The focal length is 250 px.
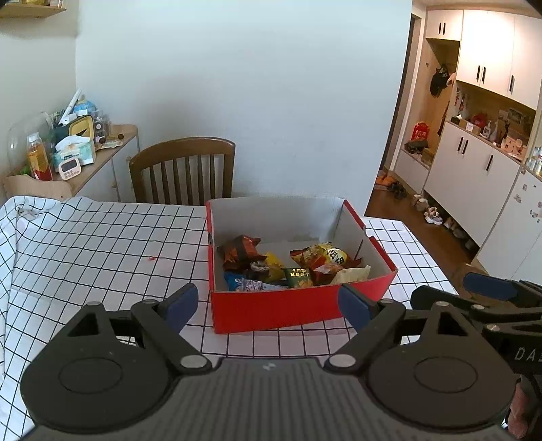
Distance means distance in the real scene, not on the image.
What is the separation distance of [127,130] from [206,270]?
933 mm

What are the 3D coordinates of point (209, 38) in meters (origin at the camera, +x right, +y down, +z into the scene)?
(-0.250, -0.795, 0.844)

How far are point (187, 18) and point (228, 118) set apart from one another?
0.525 m

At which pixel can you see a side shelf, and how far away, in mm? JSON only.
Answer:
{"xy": [100, 164], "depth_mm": 733}

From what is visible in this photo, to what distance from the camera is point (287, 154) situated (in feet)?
3.991

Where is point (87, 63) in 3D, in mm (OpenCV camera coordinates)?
(-858, -772, 785)

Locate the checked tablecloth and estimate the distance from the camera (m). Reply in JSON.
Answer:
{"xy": [85, 244], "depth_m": 0.456}

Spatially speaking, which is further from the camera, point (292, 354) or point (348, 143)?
point (348, 143)

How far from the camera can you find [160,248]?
19.08 inches

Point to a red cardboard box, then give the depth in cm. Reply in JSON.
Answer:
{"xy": [281, 310], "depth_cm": 33.4}

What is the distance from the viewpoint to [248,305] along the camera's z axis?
31.1 cm

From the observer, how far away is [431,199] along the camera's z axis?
228.2cm

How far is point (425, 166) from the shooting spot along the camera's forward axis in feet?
7.536

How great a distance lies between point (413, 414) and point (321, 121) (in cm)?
123.8

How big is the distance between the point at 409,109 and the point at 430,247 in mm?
1653

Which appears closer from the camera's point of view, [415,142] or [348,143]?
[348,143]

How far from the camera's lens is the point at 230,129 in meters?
1.114

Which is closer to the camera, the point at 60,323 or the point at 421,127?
the point at 60,323

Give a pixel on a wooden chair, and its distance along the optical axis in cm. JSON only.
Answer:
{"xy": [182, 169], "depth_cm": 102.5}

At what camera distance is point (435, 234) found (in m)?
2.020

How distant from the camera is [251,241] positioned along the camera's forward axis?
0.453 m
